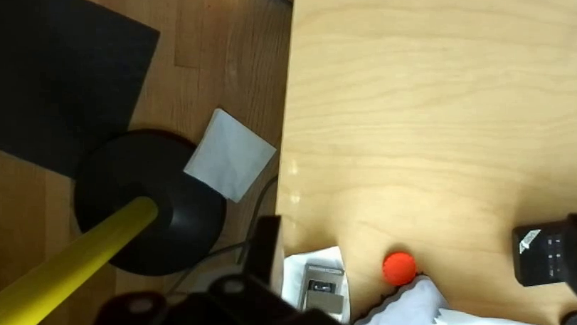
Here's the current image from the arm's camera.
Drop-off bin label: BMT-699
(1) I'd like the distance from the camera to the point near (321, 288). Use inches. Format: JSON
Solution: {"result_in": 19}
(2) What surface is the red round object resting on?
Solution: A light wooden tabletop.
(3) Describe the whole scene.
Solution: A pale wooden tabletop fills the right side, with a red disc, a small grey object, some whitish cloth and a black object on it. To the left is a wooden floor with a dark mat, a white square and a round black base with a yellow pole. Dark parts, probably of the gripper, show along the bottom edge.
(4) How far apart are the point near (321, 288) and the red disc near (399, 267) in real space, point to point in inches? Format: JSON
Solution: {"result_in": 3}
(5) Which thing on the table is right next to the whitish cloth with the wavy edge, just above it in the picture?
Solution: The red disc is right next to the cloth.
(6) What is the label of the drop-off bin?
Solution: The drop-off bin's label is BMT-699.
